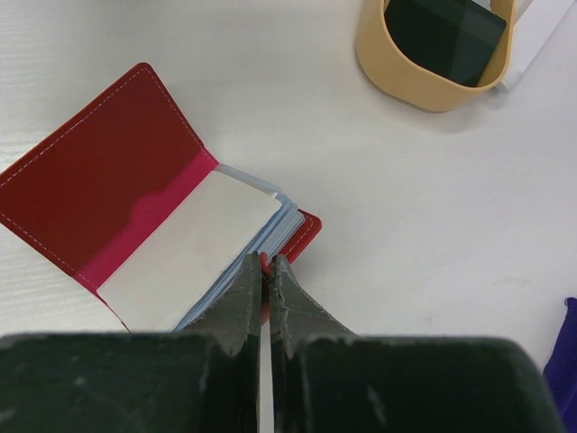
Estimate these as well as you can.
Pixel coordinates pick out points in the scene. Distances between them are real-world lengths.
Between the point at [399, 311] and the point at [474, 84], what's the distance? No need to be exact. 17 centimetres
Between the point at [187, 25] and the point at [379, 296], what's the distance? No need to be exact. 22 centimetres
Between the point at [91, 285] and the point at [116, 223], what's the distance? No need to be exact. 4 centimetres
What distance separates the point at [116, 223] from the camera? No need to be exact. 20 centimetres
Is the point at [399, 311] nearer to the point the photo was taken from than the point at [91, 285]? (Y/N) N
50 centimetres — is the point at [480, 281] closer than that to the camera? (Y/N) Y
